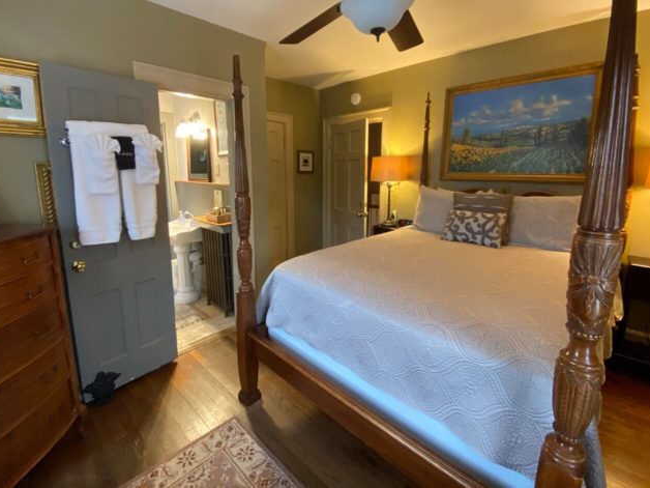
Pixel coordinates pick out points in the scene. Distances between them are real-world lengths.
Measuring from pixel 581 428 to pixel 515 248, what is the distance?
182cm

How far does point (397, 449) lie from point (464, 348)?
471 millimetres

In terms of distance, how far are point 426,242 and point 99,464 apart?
2.29m

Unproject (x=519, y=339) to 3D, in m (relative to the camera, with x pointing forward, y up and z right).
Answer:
(1.13, -0.31, 0.63)

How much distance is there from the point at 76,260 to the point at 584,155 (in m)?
3.54

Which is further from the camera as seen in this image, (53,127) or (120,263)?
(120,263)

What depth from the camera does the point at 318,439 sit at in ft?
5.90

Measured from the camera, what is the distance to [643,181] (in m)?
2.43

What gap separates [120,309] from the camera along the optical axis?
211cm

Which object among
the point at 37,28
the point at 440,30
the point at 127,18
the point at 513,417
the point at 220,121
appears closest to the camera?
the point at 513,417

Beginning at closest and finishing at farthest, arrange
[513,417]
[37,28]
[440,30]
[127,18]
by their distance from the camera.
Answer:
[513,417] < [37,28] < [127,18] < [440,30]

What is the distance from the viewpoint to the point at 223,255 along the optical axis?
3077 millimetres

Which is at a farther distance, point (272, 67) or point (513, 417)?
point (272, 67)

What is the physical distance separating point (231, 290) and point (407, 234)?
5.49 ft

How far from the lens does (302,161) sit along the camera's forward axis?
14.2 ft

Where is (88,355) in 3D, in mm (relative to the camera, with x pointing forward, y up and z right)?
(1993, -663, -1404)

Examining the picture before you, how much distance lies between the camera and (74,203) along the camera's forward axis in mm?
1823

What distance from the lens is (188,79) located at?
231 centimetres

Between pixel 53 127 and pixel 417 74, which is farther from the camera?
pixel 417 74

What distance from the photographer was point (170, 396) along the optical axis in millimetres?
2123

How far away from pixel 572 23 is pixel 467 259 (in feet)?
6.74

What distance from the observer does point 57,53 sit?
5.78 feet

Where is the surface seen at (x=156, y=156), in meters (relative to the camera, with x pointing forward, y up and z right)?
(2.12, 0.55, -1.06)
